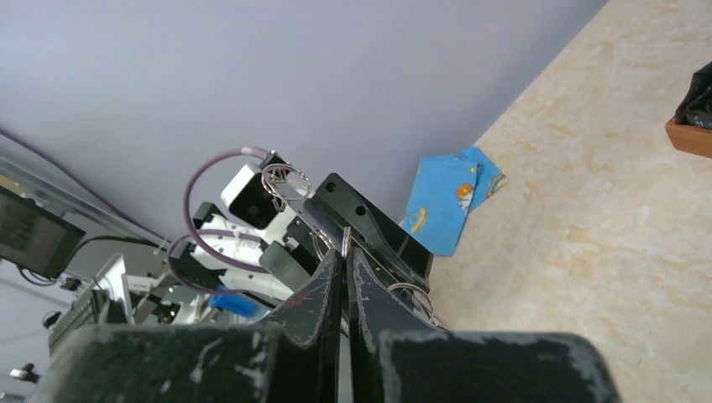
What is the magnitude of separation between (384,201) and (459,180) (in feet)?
0.634

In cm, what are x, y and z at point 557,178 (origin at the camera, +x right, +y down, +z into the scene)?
(31.6, -4.0, 56.7)

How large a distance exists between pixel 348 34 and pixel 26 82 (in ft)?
1.766

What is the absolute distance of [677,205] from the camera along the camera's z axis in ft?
1.383

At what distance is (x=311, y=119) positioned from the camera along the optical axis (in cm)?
71.6

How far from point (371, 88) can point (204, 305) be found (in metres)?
0.977

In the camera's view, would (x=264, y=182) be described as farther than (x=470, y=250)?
No

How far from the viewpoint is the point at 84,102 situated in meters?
0.613

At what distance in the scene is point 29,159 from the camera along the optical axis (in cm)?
63.1

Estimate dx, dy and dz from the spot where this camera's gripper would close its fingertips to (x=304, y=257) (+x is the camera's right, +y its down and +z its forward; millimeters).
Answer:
(-37, 22, 139)

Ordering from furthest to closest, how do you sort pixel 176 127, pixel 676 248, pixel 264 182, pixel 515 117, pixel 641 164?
pixel 515 117
pixel 176 127
pixel 641 164
pixel 676 248
pixel 264 182

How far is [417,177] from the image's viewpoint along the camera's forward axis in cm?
77.7

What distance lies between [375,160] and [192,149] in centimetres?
36.7

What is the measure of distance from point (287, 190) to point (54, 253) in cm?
56.7

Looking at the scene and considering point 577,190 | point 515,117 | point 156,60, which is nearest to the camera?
point 577,190

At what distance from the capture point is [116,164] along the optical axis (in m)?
0.668

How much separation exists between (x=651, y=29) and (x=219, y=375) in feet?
2.656

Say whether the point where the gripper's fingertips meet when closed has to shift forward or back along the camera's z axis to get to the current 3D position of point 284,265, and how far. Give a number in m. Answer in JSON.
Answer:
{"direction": "forward", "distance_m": 0.124}

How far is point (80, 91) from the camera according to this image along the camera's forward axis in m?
0.604

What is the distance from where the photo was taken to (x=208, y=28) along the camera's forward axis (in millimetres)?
608

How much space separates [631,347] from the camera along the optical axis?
0.381 meters

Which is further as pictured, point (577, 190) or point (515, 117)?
point (515, 117)

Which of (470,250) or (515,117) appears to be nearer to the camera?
(470,250)

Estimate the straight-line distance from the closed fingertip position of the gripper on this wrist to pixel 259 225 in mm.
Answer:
178

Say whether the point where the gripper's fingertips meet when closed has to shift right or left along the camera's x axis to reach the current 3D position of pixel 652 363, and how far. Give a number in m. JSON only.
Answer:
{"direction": "right", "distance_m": 0.302}

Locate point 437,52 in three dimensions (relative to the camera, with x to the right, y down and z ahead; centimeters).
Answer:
(16.1, -30.0, 71.5)

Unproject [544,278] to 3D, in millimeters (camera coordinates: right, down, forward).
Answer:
(257, 101, 493)
